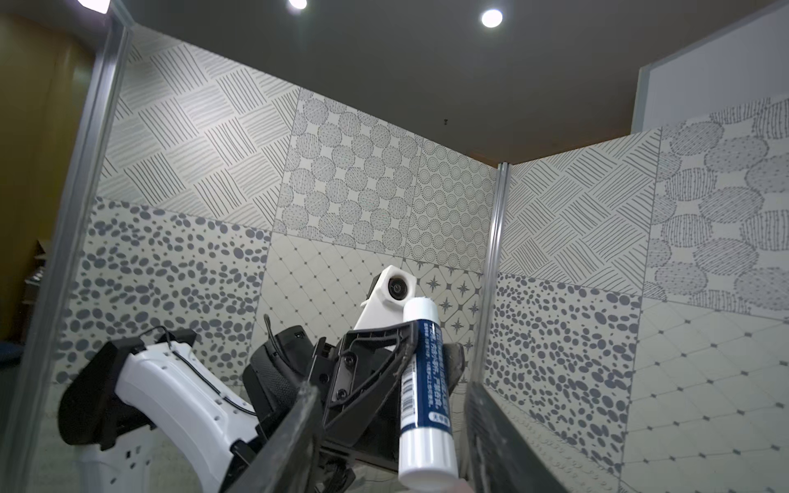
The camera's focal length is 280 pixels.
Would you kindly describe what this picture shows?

The picture shows a blue and white tube between dark gripper fingers, with a white and black robot arm behind it and patterned wall panels all around.

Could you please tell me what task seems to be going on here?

A blue and white tube seems to be being passed between two robot grippers.

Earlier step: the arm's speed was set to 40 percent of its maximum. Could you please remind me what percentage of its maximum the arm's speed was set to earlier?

The arm's speed was set to 40 percent of its maximum.

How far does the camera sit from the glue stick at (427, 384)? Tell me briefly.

I'd say 135 mm.

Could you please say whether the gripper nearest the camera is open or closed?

It appears to be open.

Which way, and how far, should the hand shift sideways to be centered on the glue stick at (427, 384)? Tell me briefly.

I'd say 17 mm right.

